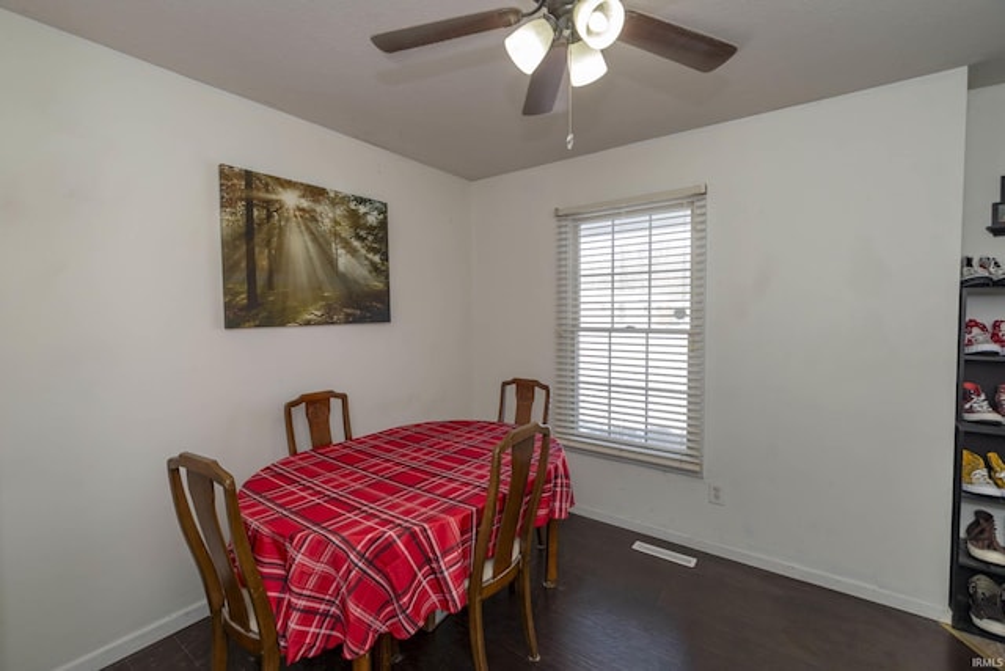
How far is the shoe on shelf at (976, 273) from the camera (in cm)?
200.0
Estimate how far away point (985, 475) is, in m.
2.033
